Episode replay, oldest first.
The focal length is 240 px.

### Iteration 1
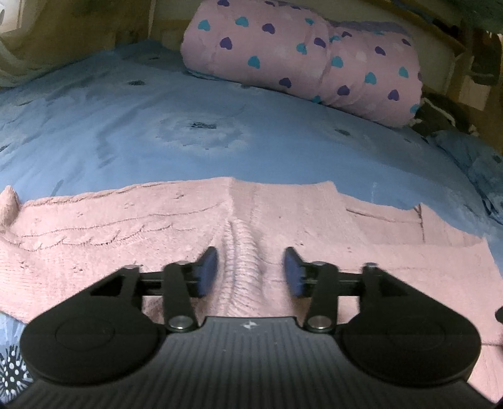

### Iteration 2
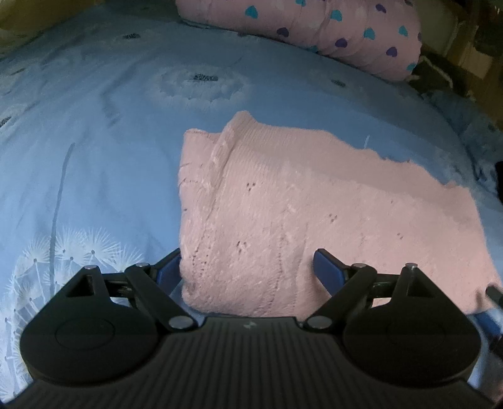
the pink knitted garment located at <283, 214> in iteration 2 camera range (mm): 175
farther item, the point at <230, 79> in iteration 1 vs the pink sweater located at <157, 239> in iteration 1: point at <230, 79> in iteration 1
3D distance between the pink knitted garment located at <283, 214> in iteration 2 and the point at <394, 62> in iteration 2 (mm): 777
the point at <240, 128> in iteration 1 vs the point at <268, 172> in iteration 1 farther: point at <240, 128> in iteration 1
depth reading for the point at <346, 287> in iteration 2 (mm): 82
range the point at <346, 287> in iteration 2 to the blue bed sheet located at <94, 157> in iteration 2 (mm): 250
